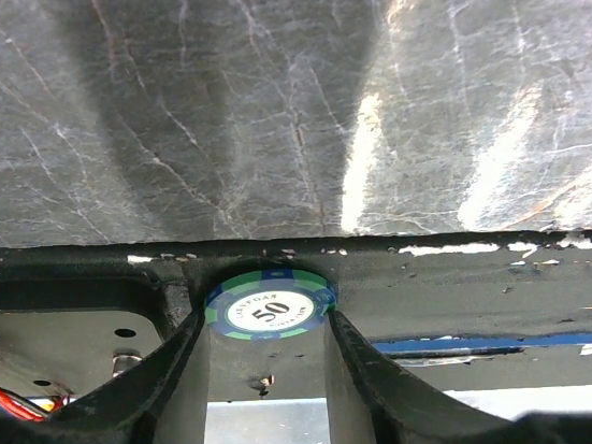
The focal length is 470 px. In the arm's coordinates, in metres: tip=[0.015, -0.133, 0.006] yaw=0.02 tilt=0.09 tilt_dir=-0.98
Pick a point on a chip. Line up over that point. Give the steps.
Chip: pixel (265, 305)
Going straight down, the gripper lands at: (268, 317)
Offset right in the image ≈ -0.002 m
Offset up in the image ≈ 0.015 m
Image right, in the arm's axes = (cos(yaw), sin(yaw)) = (cos(0.02), sin(0.02)) = (1.000, 0.020)
Image up, in the arm's axes = (-sin(yaw), cos(yaw)) = (-0.020, 1.000)
Move = offset right · image right + offset up · image up = -0.002 · (1.000, 0.020) + 0.015 · (-0.020, 1.000) = (-0.002, 0.015) m
New position = tip + move = (0.015, -0.133) + (-0.002, 0.015) = (0.013, -0.118) m
Distance to move = √((-0.002)² + 0.015²) = 0.015 m
Lined up before moving (within 0.02 m)? 0.015 < 0.02, so yes
